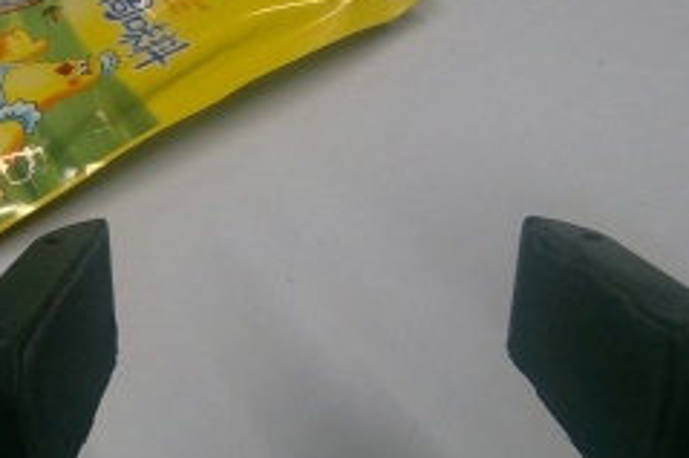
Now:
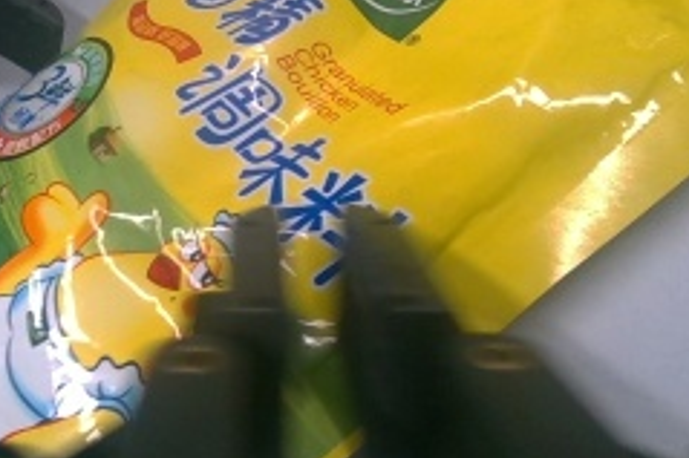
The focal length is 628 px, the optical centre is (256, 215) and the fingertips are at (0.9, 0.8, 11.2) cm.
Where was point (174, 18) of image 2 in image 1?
out of view
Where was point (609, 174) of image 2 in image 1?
[292, 41]
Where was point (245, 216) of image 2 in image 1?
[118, 52]
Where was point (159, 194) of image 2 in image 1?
[76, 40]
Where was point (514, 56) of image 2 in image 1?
out of view
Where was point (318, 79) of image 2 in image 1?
out of view
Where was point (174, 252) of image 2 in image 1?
[73, 62]
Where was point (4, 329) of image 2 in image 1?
out of view
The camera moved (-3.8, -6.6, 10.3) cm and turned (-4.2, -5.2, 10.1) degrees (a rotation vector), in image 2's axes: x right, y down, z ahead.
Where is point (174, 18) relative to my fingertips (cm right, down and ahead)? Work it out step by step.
In image 1: out of view, so can't triangulate
Estimated depth ≈ 15.8 cm
Right of the camera = (x - centre x) × depth / focal length = (174 - 256) × 15.8 / 628 = -2.1 cm
Down from the camera = (y - centre y) × depth / focal length = (18 - 215) × 15.8 / 628 = -5.0 cm
From the fingertips = (right, down, depth) - fingertips = (-2.1, -5.0, 15.8) - (0.9, 0.8, 11.2) = (-3.0, -5.8, 4.6) cm
Between the fingers? no
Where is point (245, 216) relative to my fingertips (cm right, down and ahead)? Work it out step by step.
In image 1: (118, 52)
Lens distortion: small
Without the rotation = (118, 52) rotated by (4.2, 5.2, -10.1) degrees = (144, 28)
Disparity in y = 28 - 216 = -188 px
Pixels from centre = 28 - 215 = -187 px
Depth = (focal length × move down - pixels from centre × move ahead) / disparity = (628 × (-6.6) - (-187) × 10.3) / (-188) = (-4144.8 - (-1926.1)) / (-188) = -2218.7 / (-188) = 11.8 cm
Right of the camera = (x - centre x) × depth / focal length = (245 - 256) × 11.8 / 628 = -0.2 cm
Down from the camera = (y - centre y) × depth / focal length = (216 - 215) × 11.8 / 628 = 0.0 cm
From the fingertips = (right, down, depth) - fingertips = (-0.2, 0.0, 11.8) - (0.9, 0.8, 11.2) = (-1.1, -0.8, 0.6) cm
Between the fingers? maybe
